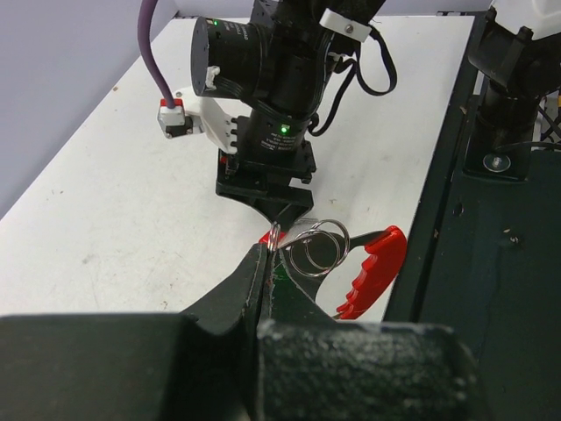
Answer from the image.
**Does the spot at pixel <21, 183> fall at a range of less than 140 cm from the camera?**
yes

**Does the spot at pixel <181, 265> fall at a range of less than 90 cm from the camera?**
yes

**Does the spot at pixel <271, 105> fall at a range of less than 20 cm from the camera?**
no

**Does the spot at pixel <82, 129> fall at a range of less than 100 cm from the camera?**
yes

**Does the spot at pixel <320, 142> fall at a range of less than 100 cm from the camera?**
yes

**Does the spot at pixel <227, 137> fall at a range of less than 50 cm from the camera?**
yes

